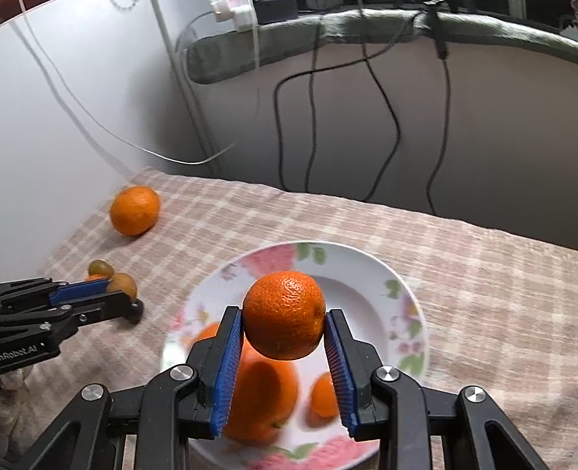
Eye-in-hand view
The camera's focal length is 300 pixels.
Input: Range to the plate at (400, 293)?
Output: The z-distance from the camera to the plate at (400, 293) is 191 millimeters.
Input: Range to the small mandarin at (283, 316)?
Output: The z-distance from the camera to the small mandarin at (283, 316) is 107 millimeters.
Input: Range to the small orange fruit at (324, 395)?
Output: The z-distance from the camera to the small orange fruit at (324, 395) is 158 millimeters.
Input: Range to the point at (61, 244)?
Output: The z-distance from the camera to the point at (61, 244) is 398 millimeters.
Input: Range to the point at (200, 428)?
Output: The z-distance from the camera to the point at (200, 428) is 61 millimeters.
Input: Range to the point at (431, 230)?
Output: The z-distance from the camera to the point at (431, 230) is 270 millimeters.
